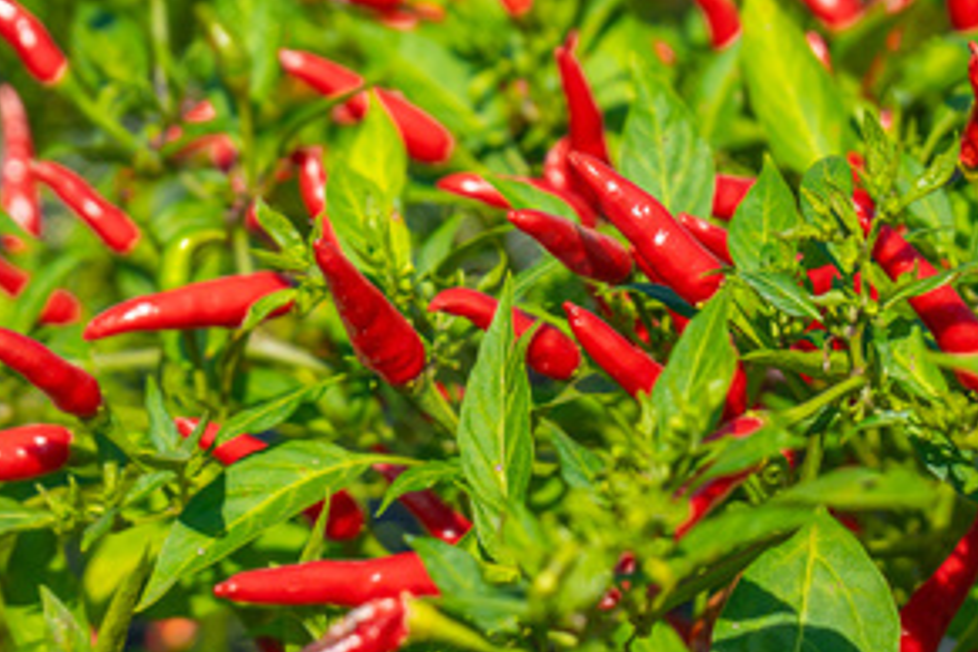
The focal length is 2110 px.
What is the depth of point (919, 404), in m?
0.42
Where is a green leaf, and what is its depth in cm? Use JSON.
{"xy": [250, 505], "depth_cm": 44.2}
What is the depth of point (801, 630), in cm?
40.5
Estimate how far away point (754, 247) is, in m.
0.45
